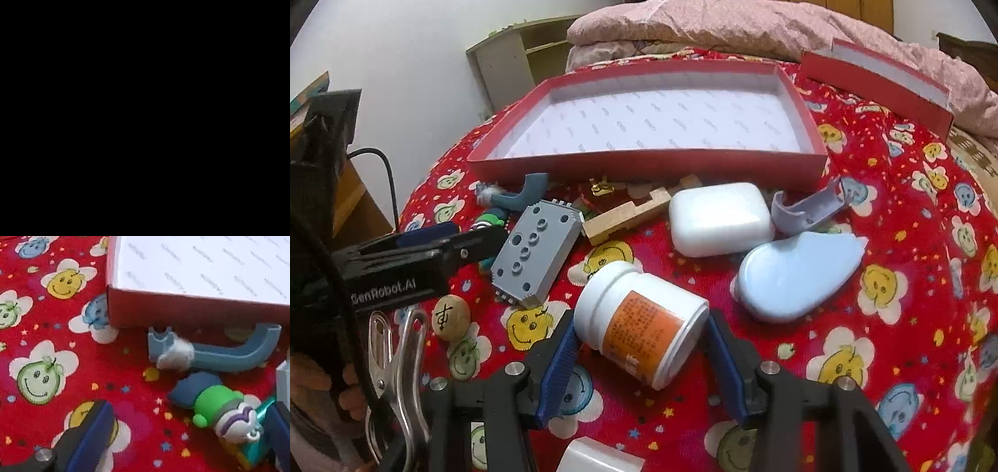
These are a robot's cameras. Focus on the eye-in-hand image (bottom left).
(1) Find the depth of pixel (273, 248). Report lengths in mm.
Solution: roughly 203mm
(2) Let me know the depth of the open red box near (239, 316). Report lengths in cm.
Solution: roughly 13.5cm
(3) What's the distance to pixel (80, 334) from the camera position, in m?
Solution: roughly 0.149m
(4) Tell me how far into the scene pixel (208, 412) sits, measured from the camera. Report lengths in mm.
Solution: roughly 108mm
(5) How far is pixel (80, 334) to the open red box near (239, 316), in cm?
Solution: roughly 9.4cm
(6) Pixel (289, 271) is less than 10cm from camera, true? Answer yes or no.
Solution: no
